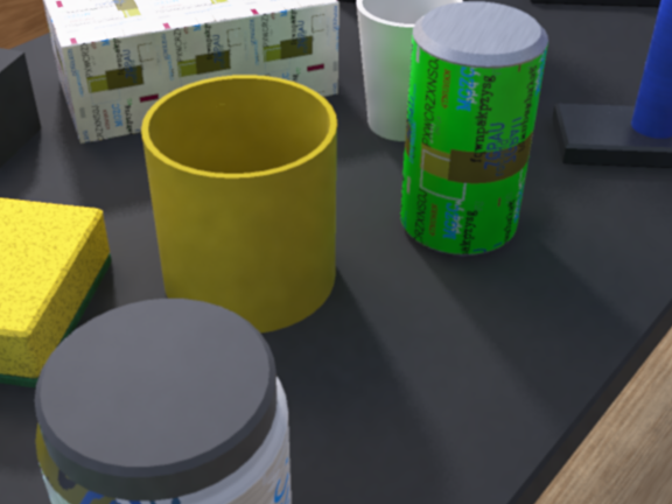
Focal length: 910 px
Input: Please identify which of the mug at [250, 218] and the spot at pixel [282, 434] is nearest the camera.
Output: the spot at pixel [282, 434]
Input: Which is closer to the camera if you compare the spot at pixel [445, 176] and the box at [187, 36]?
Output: the spot at pixel [445, 176]
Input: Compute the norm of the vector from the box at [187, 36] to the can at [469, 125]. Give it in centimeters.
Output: 21.3 centimeters
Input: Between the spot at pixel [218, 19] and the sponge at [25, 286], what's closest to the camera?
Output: the sponge at [25, 286]
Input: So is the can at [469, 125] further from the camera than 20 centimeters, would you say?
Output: yes
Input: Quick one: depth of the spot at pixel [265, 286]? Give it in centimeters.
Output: 43.6 centimeters
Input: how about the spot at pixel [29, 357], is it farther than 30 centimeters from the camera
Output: yes
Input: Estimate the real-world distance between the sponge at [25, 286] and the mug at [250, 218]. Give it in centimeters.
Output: 11.2 centimeters
